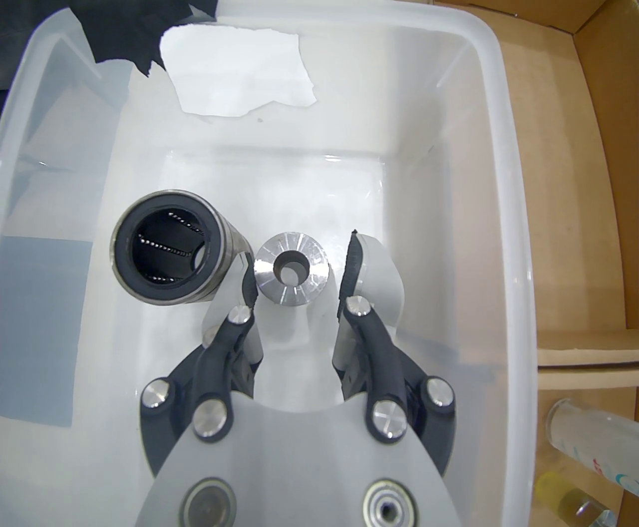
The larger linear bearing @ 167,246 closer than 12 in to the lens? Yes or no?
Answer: Yes.
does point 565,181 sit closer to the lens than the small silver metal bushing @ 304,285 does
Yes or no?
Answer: No.
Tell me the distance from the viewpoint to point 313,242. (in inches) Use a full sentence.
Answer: Measured from the camera, point 313,242 is 5.0 in away.
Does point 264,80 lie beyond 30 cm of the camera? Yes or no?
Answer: No.
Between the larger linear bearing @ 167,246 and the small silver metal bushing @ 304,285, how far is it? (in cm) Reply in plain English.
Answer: Straight-line distance, the small silver metal bushing @ 304,285 to the larger linear bearing @ 167,246: 7.5 cm.
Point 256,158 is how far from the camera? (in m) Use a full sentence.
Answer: In camera coordinates, point 256,158 has a depth of 0.185 m.
